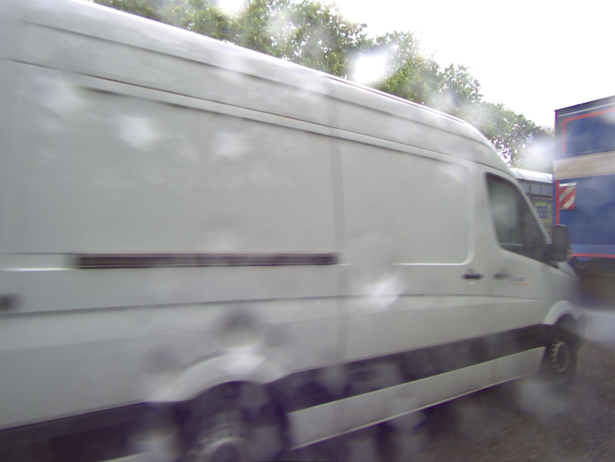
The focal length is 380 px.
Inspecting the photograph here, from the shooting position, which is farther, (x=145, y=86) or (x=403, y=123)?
(x=403, y=123)

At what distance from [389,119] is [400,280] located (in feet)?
3.61

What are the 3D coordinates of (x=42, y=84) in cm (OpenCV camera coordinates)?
(-111, -59, 155)

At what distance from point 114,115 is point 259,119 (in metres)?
0.73

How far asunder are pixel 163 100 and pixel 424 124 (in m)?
1.96

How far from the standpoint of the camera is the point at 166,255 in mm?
1738

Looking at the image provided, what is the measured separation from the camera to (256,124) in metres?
2.08

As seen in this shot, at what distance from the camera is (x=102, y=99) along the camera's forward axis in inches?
66.2

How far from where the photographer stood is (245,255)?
196 cm

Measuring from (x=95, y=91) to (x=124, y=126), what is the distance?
184mm

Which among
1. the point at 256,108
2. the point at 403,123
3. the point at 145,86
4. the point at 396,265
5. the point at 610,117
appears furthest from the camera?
the point at 610,117

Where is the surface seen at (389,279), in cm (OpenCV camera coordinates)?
(55, 32, 255)

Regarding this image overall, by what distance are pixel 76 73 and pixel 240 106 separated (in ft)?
2.52

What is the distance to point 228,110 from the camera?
2001mm

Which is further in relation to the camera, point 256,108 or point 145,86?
point 256,108

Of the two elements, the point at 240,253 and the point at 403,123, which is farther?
the point at 403,123

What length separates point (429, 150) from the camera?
291cm

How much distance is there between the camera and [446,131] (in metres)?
3.07

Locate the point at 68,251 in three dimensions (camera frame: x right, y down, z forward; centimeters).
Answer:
(-100, 8, 155)

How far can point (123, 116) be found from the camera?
172 centimetres

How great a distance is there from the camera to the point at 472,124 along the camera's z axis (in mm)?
3195

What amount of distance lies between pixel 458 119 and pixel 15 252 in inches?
121

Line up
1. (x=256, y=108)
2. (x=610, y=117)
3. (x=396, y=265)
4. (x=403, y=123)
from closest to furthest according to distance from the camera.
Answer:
(x=256, y=108) → (x=396, y=265) → (x=403, y=123) → (x=610, y=117)
